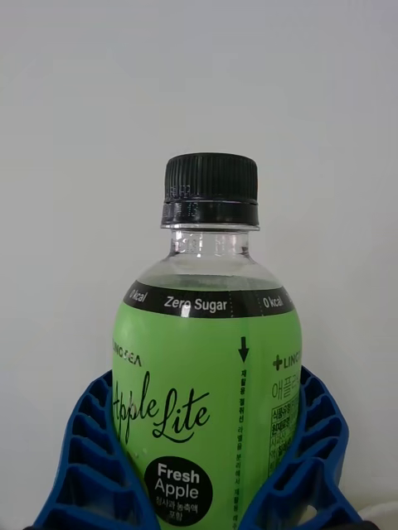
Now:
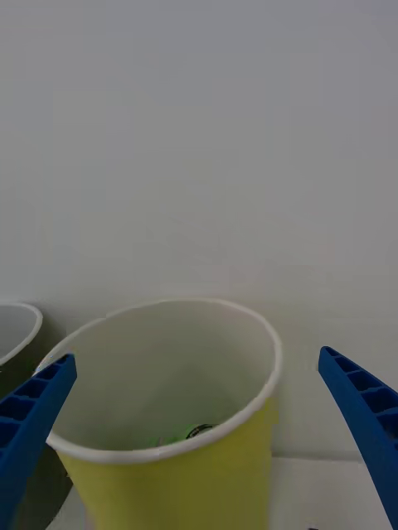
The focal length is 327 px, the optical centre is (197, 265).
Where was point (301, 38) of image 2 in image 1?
out of view
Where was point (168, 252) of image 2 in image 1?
out of view
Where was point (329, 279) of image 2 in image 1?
out of view
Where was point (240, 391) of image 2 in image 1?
out of view
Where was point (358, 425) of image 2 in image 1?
on the gripper
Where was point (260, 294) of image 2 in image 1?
out of view
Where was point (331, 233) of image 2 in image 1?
out of view
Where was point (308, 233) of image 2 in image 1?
out of view
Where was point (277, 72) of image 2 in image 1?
out of view
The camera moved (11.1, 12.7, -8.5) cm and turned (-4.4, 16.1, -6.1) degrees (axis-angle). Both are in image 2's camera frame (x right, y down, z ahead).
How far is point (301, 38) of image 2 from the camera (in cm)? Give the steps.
Match in image 1: out of view, so can't triangulate
Depth by eye ≈ 26.4 cm
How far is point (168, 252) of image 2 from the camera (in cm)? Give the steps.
Match in image 1: out of view, so can't triangulate
Depth by eye ≈ 35.0 cm
